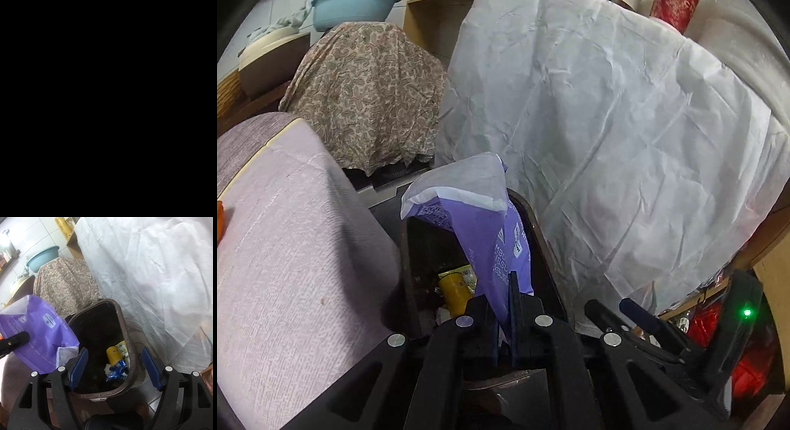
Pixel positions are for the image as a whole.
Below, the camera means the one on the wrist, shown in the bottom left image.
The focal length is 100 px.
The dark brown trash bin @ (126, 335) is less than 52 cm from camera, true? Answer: Yes.
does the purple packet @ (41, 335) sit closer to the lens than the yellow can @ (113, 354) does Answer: Yes.
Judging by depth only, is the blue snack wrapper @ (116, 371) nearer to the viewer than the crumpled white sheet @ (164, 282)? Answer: No.
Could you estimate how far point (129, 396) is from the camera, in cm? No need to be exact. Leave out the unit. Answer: 55
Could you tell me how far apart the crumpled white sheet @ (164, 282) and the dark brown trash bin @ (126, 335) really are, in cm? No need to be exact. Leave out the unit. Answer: 14
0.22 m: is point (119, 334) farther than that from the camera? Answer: Yes.
